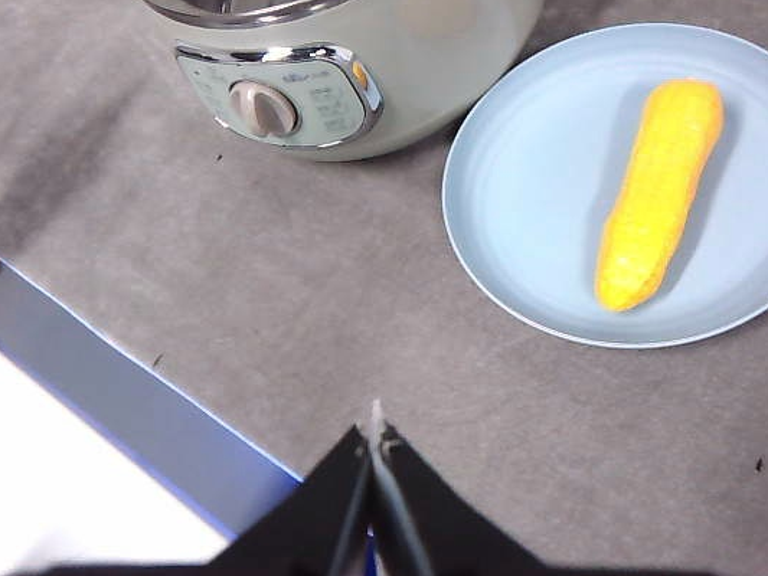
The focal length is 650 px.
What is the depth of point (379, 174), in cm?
43.0
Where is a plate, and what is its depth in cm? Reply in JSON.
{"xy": [535, 159], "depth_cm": 39.3}
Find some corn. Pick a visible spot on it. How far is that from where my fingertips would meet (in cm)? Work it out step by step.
Where the fingertips would meet: pixel (372, 438), depth ≈ 13.4 cm
Corn: pixel (657, 192), depth ≈ 32.6 cm
Forward = object depth − fingertip depth = 32.6 − 13.4 = 19.2 cm
Right of the fingertips ≈ 14.2 cm
Down from the fingertips ≈ -8.6 cm
Total distance = √(forward² + right² + down²) = √(19.2² + 14.2² + (-8.6)²) = 25.4 cm
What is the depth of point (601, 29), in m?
0.418
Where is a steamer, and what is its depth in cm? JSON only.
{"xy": [335, 56], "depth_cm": 33.1}
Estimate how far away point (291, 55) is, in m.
0.332
